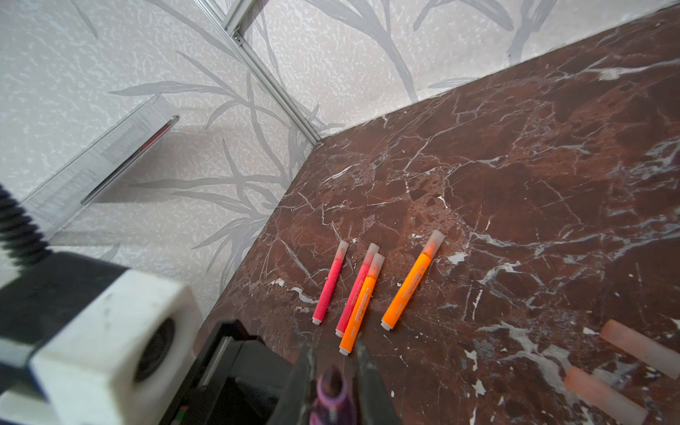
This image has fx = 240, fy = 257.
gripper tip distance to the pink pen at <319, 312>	281 mm
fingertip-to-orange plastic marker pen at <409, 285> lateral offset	99 mm to the right
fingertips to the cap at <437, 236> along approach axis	201 mm
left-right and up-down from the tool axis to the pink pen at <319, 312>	14 mm to the left; 198 mm down
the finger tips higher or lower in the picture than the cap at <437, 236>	lower
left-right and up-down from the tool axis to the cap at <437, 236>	141 mm to the right; 76 mm down
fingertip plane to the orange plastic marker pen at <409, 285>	162 mm
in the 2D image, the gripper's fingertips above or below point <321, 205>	below
